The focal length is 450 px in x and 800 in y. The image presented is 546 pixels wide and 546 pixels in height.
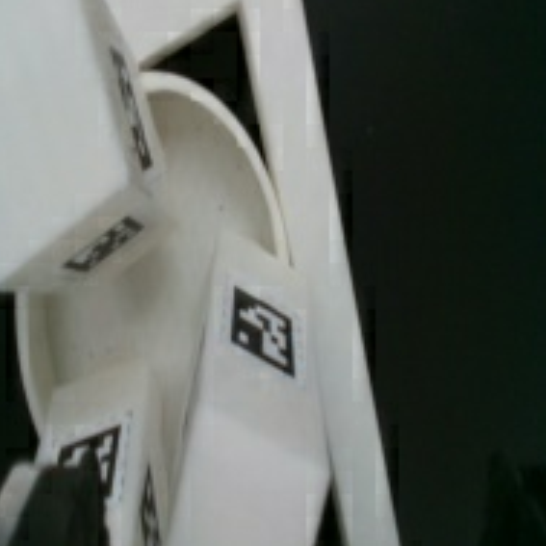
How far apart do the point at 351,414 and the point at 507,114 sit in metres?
0.107

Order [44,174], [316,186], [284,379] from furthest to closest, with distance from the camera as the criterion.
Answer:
[316,186] → [284,379] → [44,174]

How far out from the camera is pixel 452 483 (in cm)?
22.6

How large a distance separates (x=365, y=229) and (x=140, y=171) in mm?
118

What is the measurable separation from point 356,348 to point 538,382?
0.110 metres

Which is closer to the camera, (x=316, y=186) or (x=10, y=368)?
(x=316, y=186)

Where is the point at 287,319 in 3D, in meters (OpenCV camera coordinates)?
(0.005, 0.008, 0.144)

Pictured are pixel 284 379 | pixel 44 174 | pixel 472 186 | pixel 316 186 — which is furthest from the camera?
pixel 472 186

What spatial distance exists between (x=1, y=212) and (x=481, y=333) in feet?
0.654

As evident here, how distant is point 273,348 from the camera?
131 millimetres

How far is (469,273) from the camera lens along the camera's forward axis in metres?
0.214

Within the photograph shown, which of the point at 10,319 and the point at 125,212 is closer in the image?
the point at 125,212

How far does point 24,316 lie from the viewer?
0.159 metres

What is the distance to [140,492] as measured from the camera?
133 millimetres

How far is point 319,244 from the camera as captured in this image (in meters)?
0.169

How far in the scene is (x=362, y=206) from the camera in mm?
203

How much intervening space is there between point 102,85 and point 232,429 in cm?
5.2

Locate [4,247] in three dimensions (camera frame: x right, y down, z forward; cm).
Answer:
(-5.8, -0.3, 9.8)

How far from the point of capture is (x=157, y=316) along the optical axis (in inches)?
7.30

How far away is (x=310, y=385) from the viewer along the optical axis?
0.129m

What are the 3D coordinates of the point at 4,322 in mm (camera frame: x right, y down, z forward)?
(-110, 11, 187)

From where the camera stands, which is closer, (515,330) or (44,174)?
(44,174)
